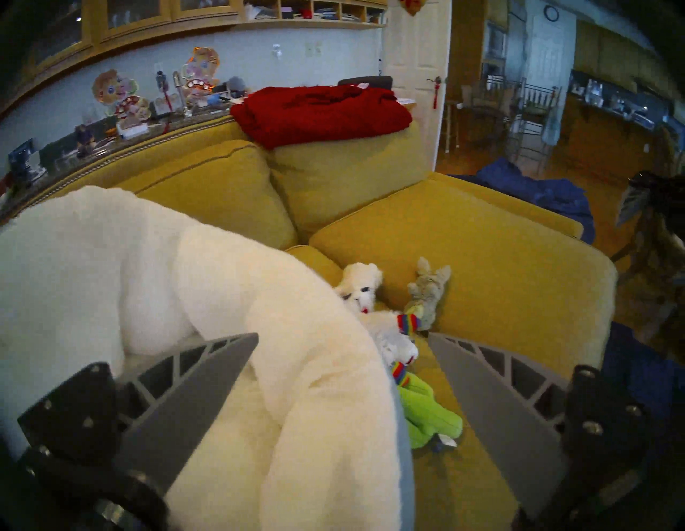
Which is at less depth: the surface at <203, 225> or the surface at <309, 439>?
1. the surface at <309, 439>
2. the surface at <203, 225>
1
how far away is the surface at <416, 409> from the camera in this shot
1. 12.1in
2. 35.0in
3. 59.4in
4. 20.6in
1
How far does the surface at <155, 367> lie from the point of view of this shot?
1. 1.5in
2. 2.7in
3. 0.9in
2
